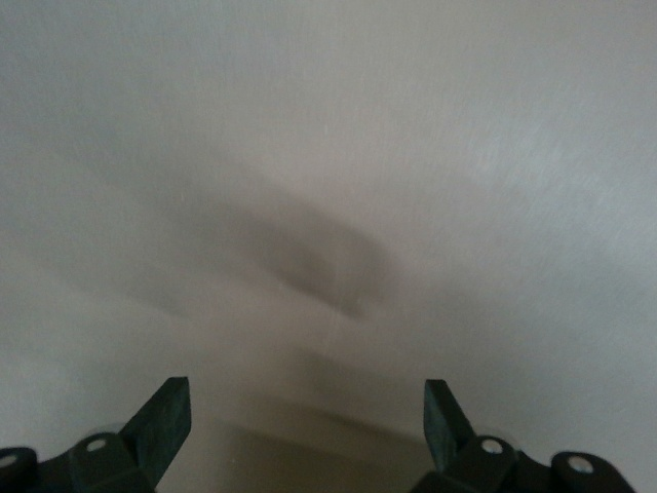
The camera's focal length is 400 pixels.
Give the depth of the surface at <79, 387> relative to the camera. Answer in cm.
22.8 centimetres
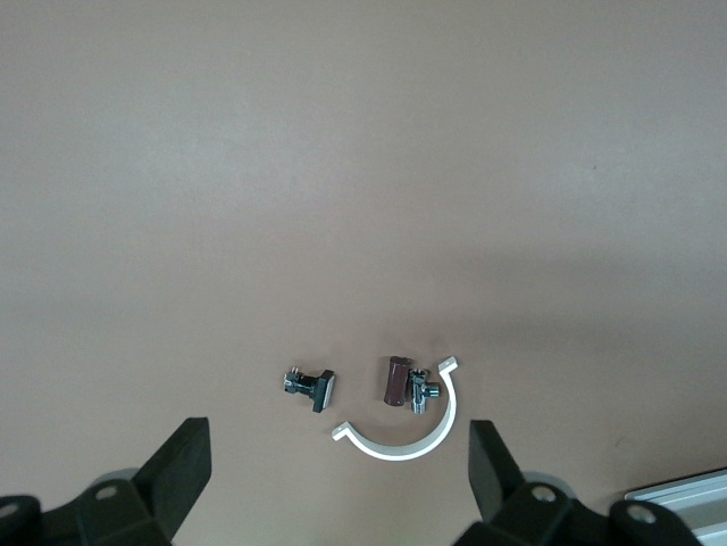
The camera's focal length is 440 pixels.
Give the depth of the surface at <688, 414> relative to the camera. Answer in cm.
61.2 centimetres
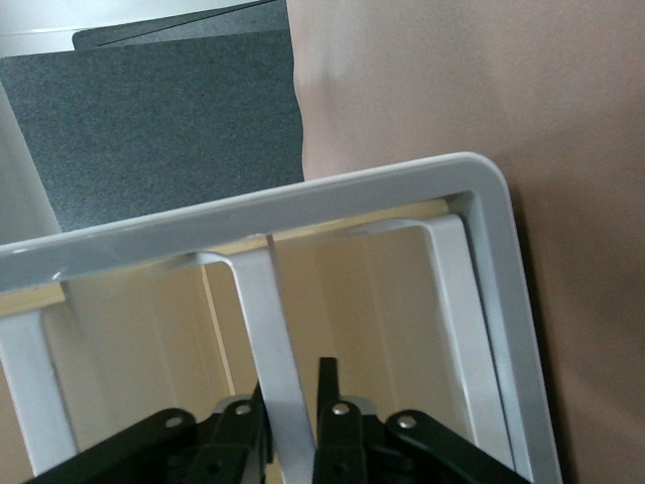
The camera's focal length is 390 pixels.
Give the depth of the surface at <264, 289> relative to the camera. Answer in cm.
11.9 centimetres
